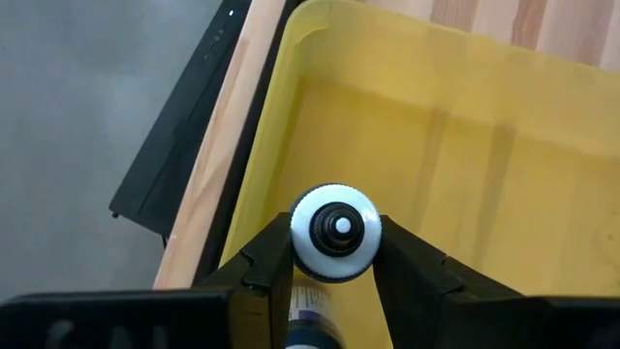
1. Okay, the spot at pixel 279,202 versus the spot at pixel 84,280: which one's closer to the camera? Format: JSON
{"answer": "spot at pixel 279,202"}
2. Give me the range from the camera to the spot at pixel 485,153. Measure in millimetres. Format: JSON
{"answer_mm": 196}
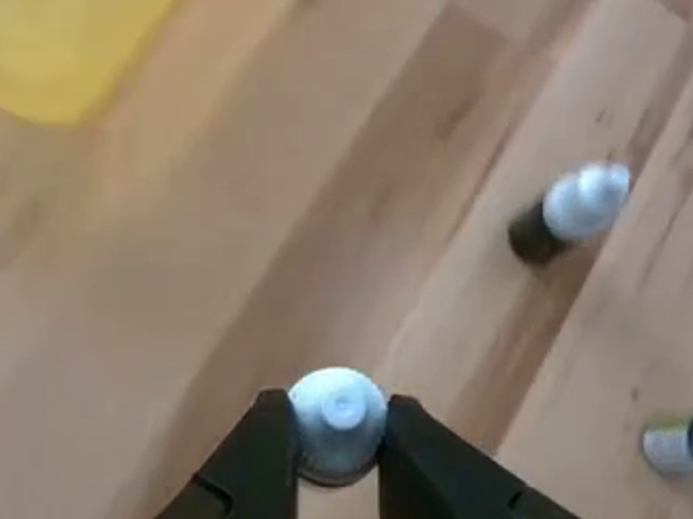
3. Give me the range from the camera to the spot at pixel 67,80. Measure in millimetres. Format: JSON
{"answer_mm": 211}
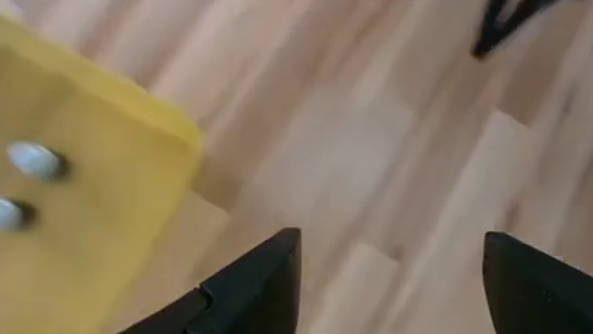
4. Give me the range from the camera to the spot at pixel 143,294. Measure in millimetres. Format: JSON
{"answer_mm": 319}
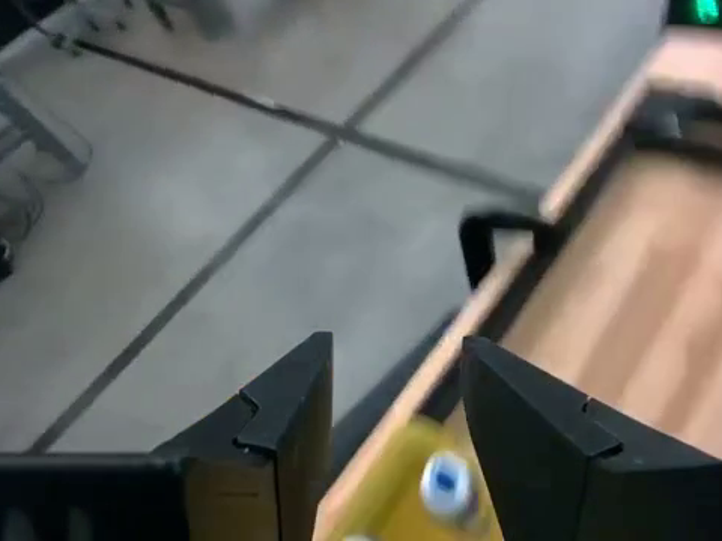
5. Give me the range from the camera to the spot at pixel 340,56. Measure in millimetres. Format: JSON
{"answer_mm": 2191}
